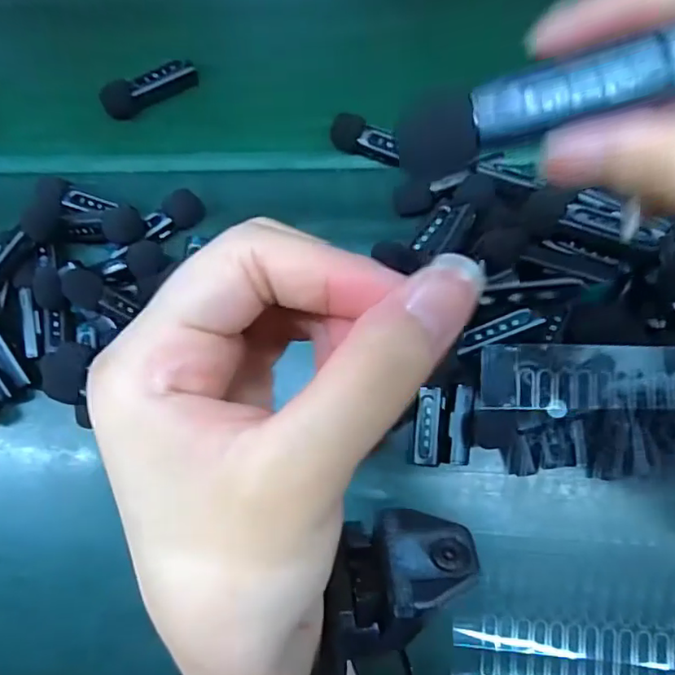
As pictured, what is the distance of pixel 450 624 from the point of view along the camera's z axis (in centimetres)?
29.8

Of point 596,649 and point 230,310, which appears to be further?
point 596,649

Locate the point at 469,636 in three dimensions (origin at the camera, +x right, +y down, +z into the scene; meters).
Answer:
(0.074, 0.170, 0.295)

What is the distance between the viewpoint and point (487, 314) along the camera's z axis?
307 mm

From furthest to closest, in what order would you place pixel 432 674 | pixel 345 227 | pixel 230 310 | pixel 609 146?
pixel 345 227 → pixel 432 674 → pixel 609 146 → pixel 230 310

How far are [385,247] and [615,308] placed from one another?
0.12 metres

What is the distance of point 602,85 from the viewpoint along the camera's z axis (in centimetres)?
13.6

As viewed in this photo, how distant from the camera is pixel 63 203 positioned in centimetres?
36.0

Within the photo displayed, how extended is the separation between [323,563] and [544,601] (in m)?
0.25

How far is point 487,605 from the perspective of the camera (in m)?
0.30

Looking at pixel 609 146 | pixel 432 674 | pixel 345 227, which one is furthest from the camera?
pixel 345 227

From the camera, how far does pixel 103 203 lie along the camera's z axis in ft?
1.18

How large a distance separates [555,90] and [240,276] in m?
0.08

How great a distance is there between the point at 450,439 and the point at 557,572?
0.306 ft

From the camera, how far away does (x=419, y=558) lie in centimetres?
15.6

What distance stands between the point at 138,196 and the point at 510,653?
0.35 meters

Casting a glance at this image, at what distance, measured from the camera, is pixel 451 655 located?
0.29 m

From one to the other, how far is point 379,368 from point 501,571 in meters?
0.25

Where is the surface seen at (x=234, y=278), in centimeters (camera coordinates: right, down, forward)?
(-2.1, -1.1, 11.3)

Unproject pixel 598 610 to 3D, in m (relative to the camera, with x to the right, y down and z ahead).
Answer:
(0.143, 0.152, 0.295)

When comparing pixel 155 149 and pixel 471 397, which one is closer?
pixel 471 397

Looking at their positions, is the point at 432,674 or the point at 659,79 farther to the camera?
the point at 432,674

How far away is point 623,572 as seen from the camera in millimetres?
294
